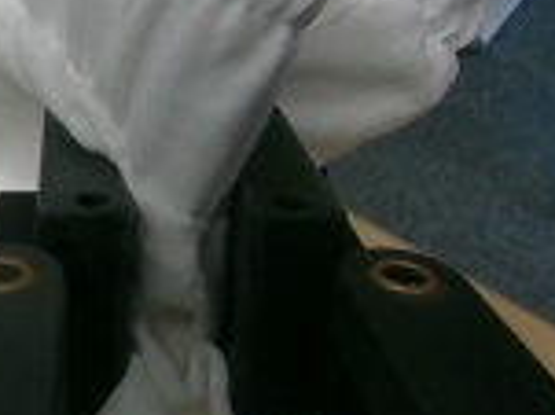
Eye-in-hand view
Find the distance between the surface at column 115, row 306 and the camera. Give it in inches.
3.2 in

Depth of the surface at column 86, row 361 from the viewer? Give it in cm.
8.1 cm

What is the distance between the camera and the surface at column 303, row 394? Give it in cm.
8.7 cm

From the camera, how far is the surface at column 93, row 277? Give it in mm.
79 mm

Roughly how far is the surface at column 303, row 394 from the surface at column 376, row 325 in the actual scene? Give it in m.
0.018 m

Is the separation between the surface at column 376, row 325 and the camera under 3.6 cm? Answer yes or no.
no

